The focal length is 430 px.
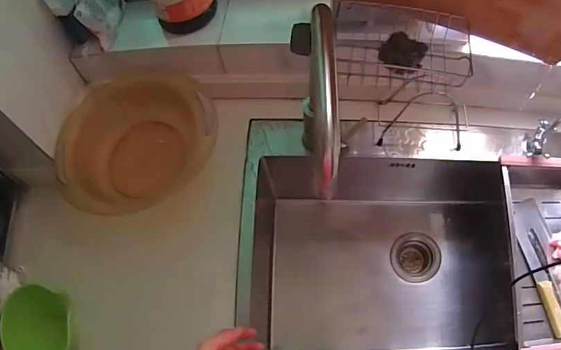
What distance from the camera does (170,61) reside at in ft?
2.335

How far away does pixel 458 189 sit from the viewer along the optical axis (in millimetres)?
990

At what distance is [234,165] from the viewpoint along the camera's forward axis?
0.735 meters

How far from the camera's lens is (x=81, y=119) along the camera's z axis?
0.730 meters

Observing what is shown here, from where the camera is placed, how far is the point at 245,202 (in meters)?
0.730

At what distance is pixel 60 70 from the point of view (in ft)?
2.277

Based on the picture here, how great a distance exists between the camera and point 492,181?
0.951 meters

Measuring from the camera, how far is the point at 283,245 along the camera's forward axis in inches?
42.14

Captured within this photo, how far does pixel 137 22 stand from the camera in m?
1.367
